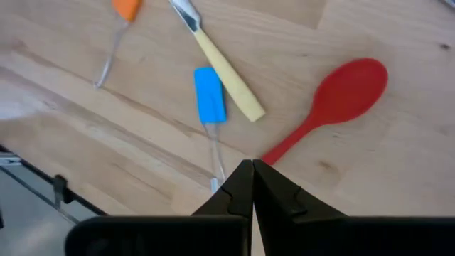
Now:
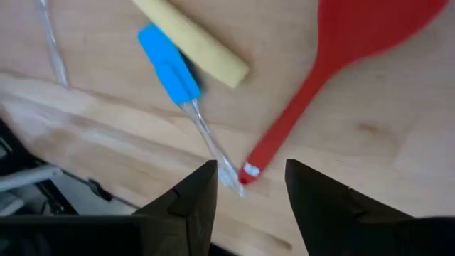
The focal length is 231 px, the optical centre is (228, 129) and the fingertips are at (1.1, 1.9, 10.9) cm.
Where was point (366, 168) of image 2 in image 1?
[318, 193]
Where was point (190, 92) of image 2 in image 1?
[217, 117]
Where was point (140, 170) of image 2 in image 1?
[130, 173]
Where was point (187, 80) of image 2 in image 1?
[219, 109]
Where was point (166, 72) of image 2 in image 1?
[206, 100]
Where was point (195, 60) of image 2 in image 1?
[234, 99]
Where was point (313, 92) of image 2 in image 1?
[301, 135]
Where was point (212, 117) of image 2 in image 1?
[224, 138]
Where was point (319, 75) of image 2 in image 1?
[308, 126]
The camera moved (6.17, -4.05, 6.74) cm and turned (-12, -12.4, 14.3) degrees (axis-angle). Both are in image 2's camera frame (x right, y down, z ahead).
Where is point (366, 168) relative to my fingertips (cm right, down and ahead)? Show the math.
Same point in image 1: (318, 193)
Lens distortion: small
Corrected for the turn = (318, 193) rotated by (12, 12.4, -14.3) degrees = (387, 115)
Parallax in y = 115 - 168 = -53 px
Pixels from centre = 115 - 129 = -14 px
Depth = (focal length × move down - pixels from centre × move ahead) / parallax = (231 × (-4.05) - (-14) × 6.74) / (-53) = (-935.55 - (-94.36)) / (-53) = -841.19 / (-53) = 15.9 cm
Right of the camera = (x - centre x) × depth / focal length = (366 - 228) × 15.9 / 231 = 9.5 cm
Down from the camera = (y - centre y) × depth / focal length = (168 - 129) × 15.9 / 231 = 2.7 cm
From the fingertips = (right, down, depth) - fingertips = (9.5, 2.7, 15.9) - (1.1, 1.9, 10.9) = (8.4, 0.8, 5.0) cm
Between the fingers? no
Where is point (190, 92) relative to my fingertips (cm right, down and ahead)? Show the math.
Same point in image 1: (217, 117)
Lens distortion: small
Corrected for the turn = (217, 117) rotated by (12, 12.4, -14.3) degrees = (258, 64)
Parallax in x = 258 - 190 = 68 px
Pixels from centre = 258 - 228 = 30 px
Depth = (focal length × move right - pixels from centre × move ahead) / parallax = (231 × 6.17 - 30 × 6.74) / 68 = (1425.27 - 202.2) / 68 = 1223.07 / 68 = 18.0 cm
Right of the camera = (x - centre x) × depth / focal length = (190 - 228) × 18.0 / 231 = -3.0 cm
Down from the camera = (y - centre y) × depth / focal length = (92 - 129) × 18.0 / 231 = -2.9 cm
From the fingertips = (right, down, depth) - fingertips = (-3.0, -2.9, 18.0) - (1.1, 1.9, 10.9) = (-4.1, -4.8, 7.1) cm
Between the fingers? no
